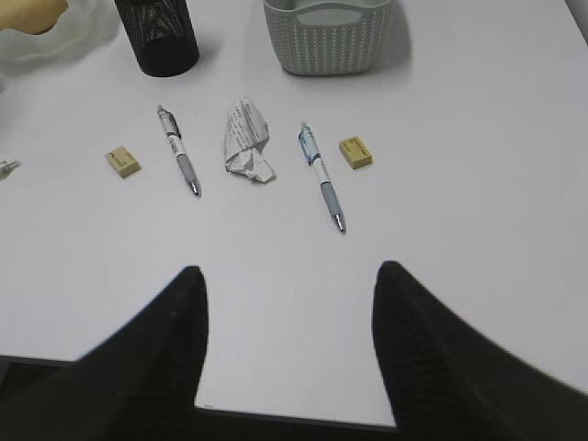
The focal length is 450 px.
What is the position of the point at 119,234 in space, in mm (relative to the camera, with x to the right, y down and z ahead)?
(-161, 29, 416)

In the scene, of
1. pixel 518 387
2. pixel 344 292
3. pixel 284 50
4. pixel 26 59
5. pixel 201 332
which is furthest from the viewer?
pixel 26 59

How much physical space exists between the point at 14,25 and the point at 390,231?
0.519 meters

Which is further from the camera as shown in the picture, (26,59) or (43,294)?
(26,59)

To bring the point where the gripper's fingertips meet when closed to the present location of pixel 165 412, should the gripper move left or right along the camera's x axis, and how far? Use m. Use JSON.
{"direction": "left", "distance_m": 0.024}

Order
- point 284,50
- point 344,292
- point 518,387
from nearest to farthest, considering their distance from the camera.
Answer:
point 518,387 < point 344,292 < point 284,50

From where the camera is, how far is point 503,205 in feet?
1.330

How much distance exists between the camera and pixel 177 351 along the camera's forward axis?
0.094 m

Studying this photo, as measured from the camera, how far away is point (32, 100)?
546mm

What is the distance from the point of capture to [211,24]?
24.56 inches

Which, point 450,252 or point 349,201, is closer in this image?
point 450,252

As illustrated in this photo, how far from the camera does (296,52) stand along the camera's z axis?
0.508m

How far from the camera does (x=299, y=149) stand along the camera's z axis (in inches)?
18.36

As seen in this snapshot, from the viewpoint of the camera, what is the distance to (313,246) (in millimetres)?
393

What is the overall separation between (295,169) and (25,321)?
0.878ft

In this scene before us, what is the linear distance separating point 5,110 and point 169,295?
0.557 metres

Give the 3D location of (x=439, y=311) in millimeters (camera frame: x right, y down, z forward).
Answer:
(29, 22, 92)

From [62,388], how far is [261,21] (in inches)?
24.33

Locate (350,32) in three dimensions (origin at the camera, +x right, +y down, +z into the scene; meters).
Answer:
(0.058, -0.181, 0.479)

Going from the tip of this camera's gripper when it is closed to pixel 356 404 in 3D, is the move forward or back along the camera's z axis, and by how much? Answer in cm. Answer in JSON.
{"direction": "forward", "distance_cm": 19.2}

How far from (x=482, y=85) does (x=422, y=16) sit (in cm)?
15.3

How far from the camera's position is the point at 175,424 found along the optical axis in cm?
9.3

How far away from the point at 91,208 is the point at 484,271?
36.1cm

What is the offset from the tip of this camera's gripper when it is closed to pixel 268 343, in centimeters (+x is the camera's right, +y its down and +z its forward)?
(-1.9, 8.1, 22.2)

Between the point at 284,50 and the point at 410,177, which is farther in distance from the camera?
the point at 284,50

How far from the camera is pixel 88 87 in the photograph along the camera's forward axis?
1.818 feet

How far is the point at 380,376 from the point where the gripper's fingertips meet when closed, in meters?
0.232
